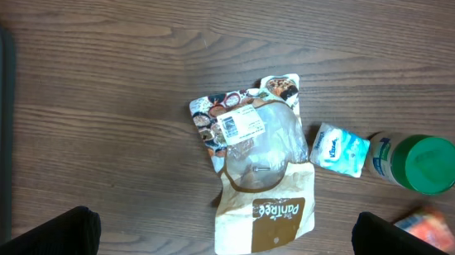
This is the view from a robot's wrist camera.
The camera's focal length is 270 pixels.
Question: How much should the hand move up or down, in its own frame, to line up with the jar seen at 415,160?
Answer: 8.8 cm down.

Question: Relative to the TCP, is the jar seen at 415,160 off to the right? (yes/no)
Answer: Yes.

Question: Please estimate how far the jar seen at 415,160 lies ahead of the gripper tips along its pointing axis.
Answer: 17.7 cm.

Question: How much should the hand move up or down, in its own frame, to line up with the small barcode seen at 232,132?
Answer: 7.1 cm down.

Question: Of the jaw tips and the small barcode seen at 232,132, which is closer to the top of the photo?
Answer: The small barcode seen at 232,132.

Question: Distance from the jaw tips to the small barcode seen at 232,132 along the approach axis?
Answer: 21.1 cm.

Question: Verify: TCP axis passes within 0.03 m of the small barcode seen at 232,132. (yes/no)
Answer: No.

